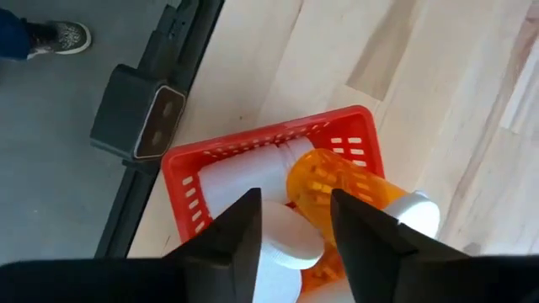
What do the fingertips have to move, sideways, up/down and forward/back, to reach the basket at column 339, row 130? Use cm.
2.8 centimeters to the right, then 1.0 centimeters up, then 6.0 centimeters forward.

